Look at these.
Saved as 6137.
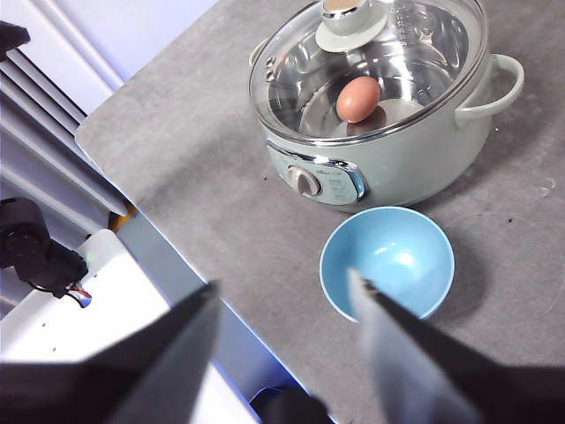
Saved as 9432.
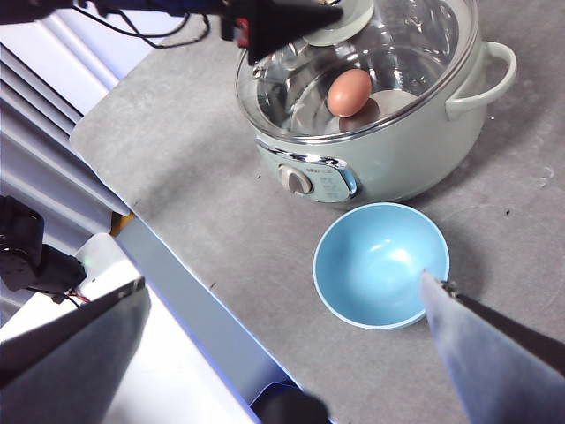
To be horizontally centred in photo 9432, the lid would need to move left.
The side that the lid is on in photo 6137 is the right.
